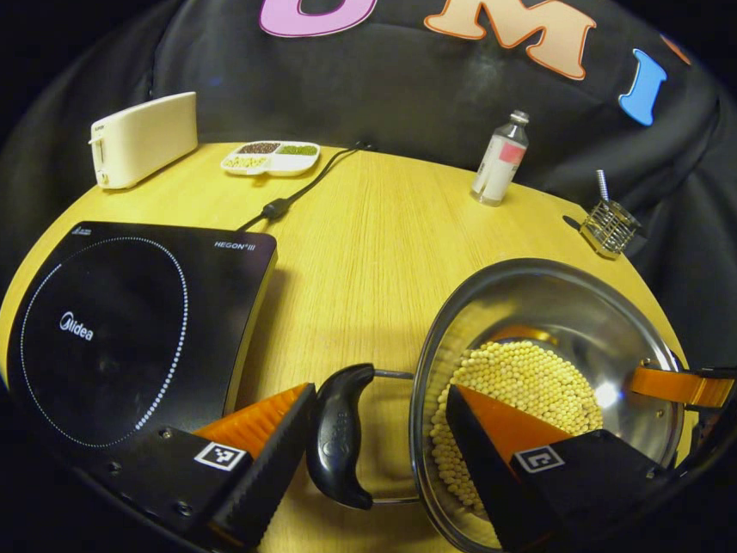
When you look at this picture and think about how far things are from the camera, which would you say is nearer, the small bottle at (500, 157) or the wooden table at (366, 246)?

the wooden table

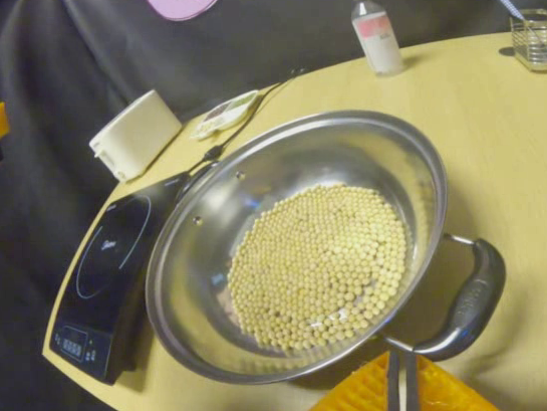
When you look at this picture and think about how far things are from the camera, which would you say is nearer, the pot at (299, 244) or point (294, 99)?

the pot at (299, 244)

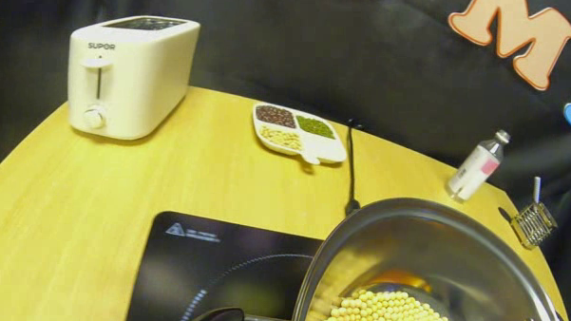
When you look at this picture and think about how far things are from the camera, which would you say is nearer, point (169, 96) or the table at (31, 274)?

the table at (31, 274)

